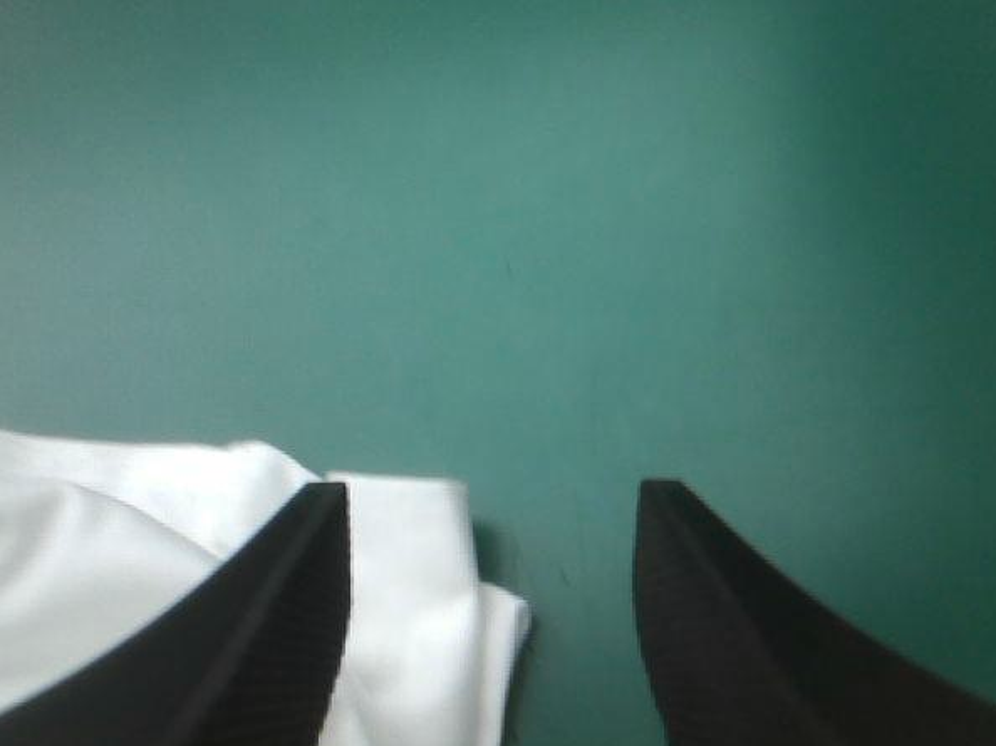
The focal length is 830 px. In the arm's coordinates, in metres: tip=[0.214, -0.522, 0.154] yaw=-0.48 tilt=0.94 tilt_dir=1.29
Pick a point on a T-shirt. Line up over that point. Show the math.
T-shirt: pixel (415, 616)
Going straight down, the gripper lands at: (591, 634)
Error right in the image ≈ -0.033 m
Error up in the image ≈ 0.003 m
Image right, in the arm's axes = (cos(yaw), sin(yaw)) = (cos(-0.48), sin(-0.48)) = (0.887, -0.462)
Image up, in the arm's axes = (-sin(yaw), cos(yaw)) = (0.462, 0.887)
Move = error right × image right + error up × image up = -0.033 × (0.887, -0.462) + 0.003 × (0.462, 0.887) = (-0.028, 0.018) m
New position = tip + move = (0.214, -0.522) + (-0.028, 0.018) = (0.186, -0.504) m
Distance to move = √((-0.028)² + 0.018²) = 0.033 m
Lined up before moving (within 0.02 m)? 0.033 ≥ 0.02, so no
